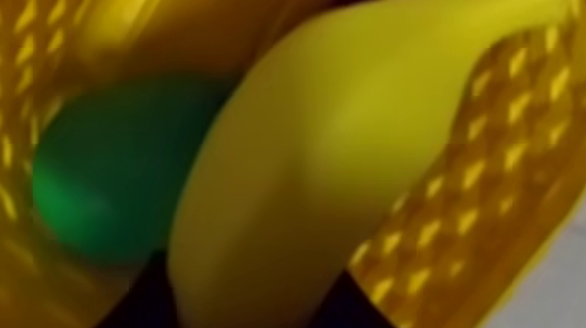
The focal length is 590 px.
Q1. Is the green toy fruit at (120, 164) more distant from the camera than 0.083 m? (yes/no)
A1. yes

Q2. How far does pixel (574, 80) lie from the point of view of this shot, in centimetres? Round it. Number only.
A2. 18

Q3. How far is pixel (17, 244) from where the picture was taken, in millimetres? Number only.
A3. 184

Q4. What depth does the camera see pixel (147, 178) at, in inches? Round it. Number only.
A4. 7

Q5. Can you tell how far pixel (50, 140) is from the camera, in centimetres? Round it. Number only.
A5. 19

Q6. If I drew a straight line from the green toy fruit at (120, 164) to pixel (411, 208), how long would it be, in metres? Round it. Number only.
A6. 0.11

